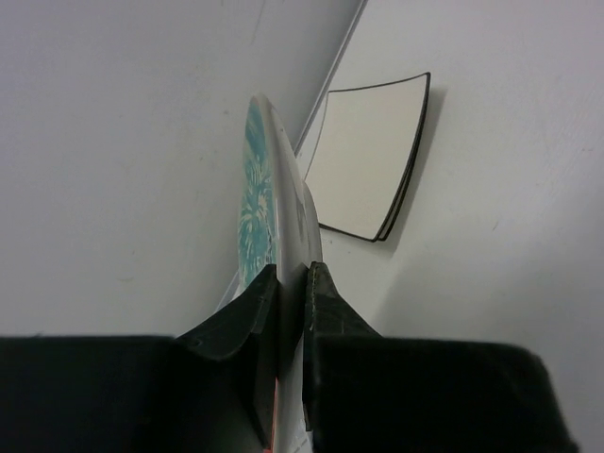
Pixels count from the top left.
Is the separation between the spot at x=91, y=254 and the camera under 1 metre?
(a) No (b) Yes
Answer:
(b)
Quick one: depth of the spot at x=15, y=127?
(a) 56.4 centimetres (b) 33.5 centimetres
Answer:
(a)
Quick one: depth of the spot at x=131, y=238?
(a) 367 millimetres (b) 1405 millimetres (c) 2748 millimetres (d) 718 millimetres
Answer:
(d)
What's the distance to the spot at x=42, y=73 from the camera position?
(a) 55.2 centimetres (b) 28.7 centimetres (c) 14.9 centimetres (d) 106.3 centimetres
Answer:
(a)
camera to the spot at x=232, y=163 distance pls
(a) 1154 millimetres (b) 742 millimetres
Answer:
(b)
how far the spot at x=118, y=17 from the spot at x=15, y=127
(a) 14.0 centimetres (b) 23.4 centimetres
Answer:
(b)
